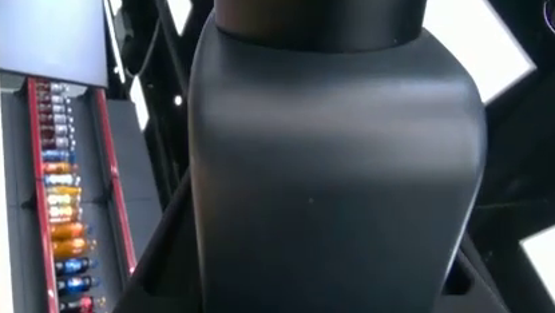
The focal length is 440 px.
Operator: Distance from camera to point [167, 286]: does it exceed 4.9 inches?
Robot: No
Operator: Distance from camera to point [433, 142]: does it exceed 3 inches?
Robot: No
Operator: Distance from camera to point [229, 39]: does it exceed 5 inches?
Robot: No
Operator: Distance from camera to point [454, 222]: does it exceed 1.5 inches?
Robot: Yes
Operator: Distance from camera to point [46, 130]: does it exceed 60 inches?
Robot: Yes
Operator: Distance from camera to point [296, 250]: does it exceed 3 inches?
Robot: No
